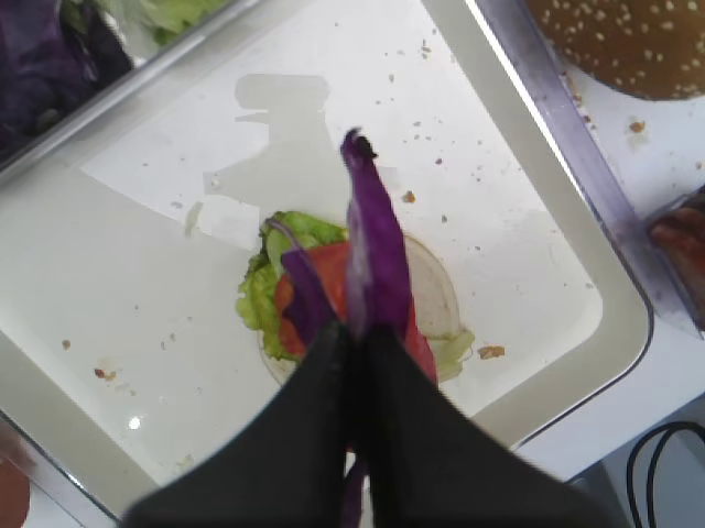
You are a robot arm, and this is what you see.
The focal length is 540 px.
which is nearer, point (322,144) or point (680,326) point (322,144)
